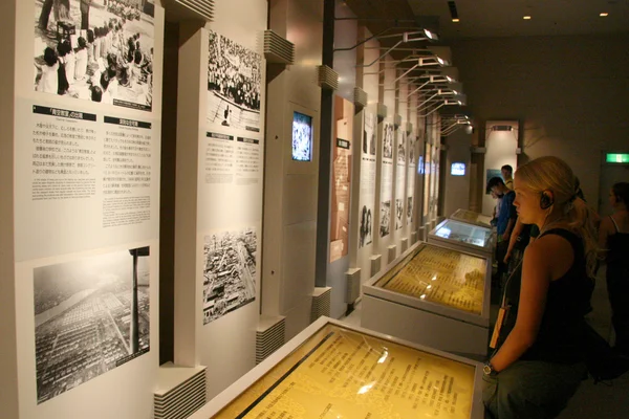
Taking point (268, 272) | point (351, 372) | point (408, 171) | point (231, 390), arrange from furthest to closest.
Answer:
point (408, 171)
point (268, 272)
point (351, 372)
point (231, 390)

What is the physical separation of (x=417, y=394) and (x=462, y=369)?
0.41 m

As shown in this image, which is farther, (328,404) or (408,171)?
(408,171)

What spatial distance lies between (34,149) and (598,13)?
56.3 ft

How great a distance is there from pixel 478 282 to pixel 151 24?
3.25 metres

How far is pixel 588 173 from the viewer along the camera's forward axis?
1803 centimetres

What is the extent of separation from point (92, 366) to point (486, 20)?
54.5 ft

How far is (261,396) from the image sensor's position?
6.33 feet

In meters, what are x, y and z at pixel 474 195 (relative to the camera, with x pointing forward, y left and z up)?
(19.42, -5.73, 0.51)

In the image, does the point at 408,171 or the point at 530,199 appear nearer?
the point at 530,199

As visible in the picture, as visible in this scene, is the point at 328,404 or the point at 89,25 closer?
the point at 328,404

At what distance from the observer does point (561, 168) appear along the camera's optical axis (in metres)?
2.10

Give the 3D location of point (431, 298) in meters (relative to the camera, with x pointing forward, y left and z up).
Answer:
(3.75, -0.81, -0.61)

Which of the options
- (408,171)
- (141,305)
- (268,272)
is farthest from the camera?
(408,171)

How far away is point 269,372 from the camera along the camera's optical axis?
6.92ft

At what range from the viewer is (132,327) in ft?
9.19

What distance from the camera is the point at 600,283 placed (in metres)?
10.6

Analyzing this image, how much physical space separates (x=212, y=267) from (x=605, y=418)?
3301mm

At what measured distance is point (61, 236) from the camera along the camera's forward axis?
228cm

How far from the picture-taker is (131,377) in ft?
9.28

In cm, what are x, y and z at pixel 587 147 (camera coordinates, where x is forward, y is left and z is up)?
(1802, -907, 207)

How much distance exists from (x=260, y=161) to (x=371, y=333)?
74.9 inches

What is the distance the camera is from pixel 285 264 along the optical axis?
483 centimetres
